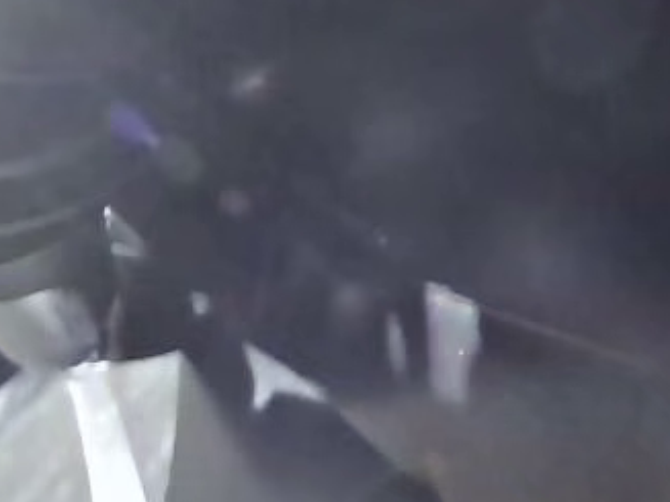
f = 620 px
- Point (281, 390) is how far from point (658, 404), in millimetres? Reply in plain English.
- Roughly 50 millimetres in a straight line.
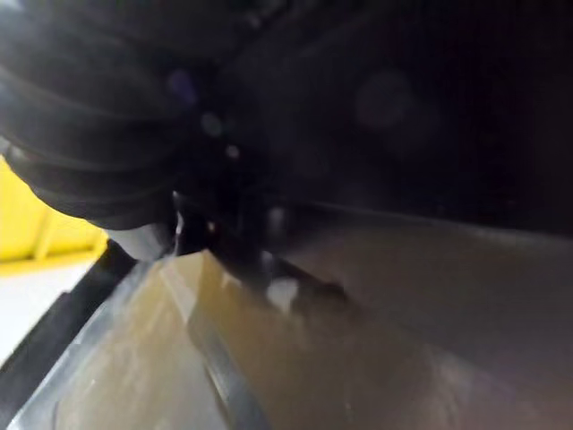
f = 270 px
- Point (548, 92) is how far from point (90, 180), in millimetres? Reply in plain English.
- Roughly 107 millimetres in a straight line.
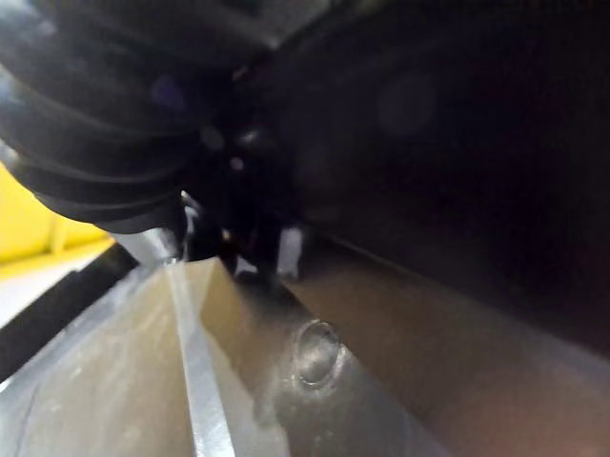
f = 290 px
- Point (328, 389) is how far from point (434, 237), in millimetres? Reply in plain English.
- Roughly 42 millimetres in a straight line.
